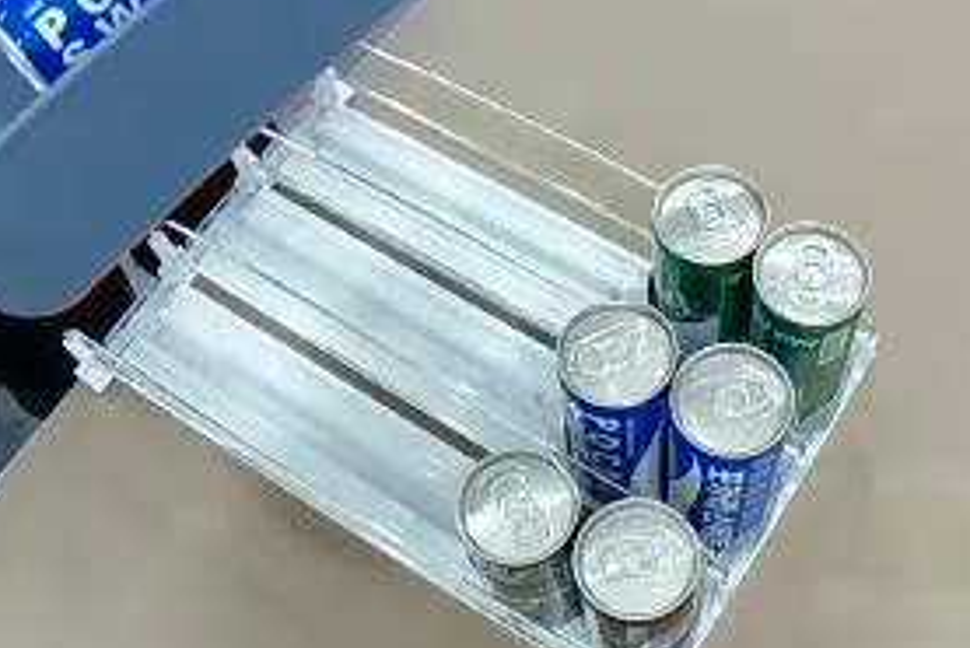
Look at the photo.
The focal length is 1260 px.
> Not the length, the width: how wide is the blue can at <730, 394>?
~4.6 centimeters
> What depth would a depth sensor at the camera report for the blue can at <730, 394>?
~51.5 centimeters
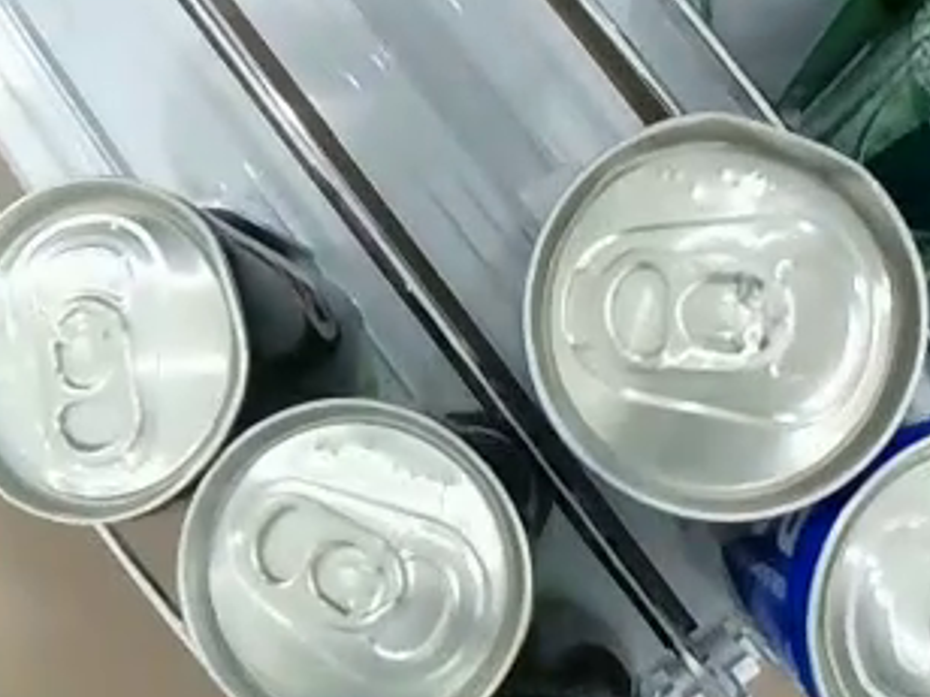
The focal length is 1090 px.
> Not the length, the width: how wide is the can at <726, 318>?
~5.1 centimeters
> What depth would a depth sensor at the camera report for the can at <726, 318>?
~13.5 centimeters
